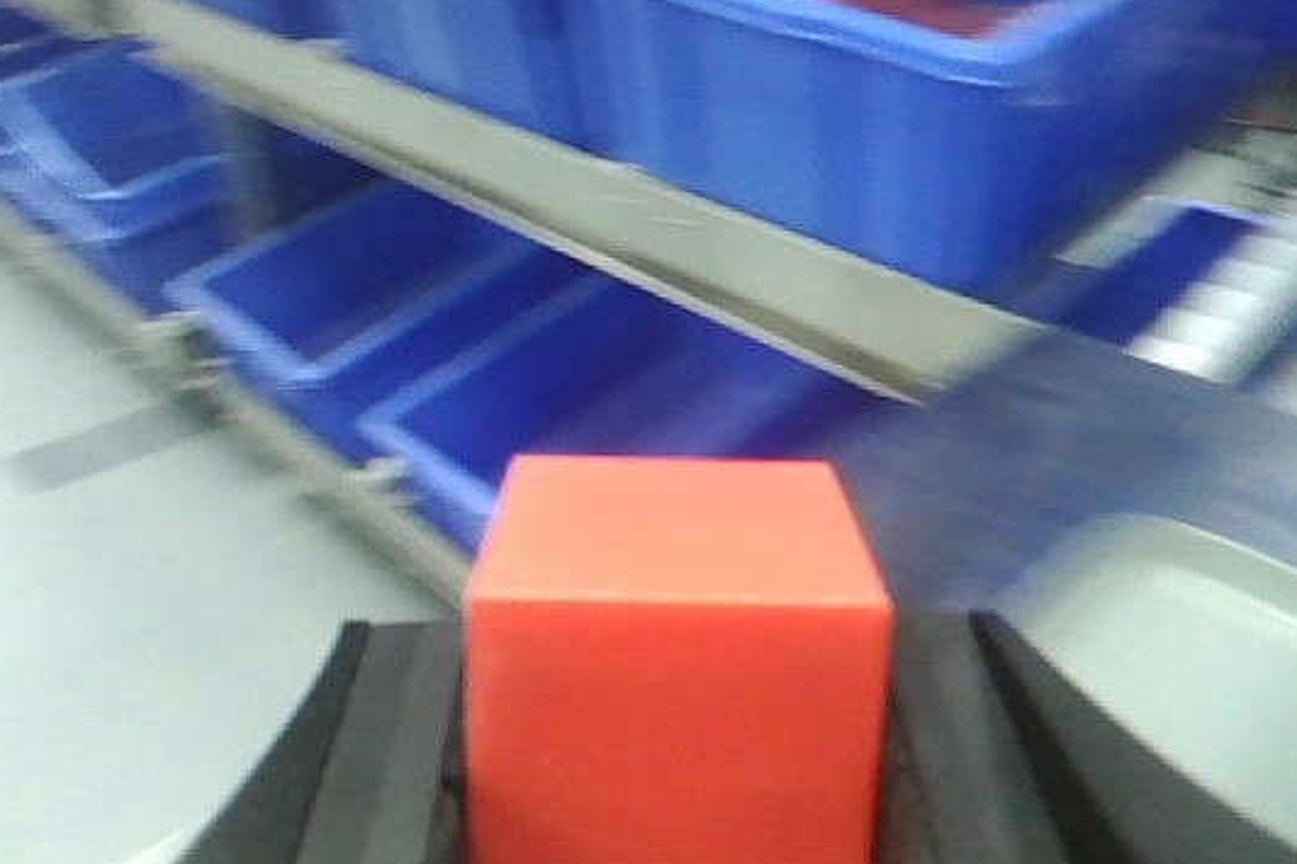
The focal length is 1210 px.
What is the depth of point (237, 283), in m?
1.519
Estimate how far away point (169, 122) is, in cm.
188.7
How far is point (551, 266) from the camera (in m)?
1.486
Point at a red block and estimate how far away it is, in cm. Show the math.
Location: (672, 709)
Edges: (467, 704), (883, 710)
Size in pixels = sqrt((883 - 467)**2 + (710 - 704)**2) = 416 px
Actual size ~ 3.6 cm
Depth = focal length * actual size / size in pixels = 1210 * 3.6 / 416 = 10.5 cm
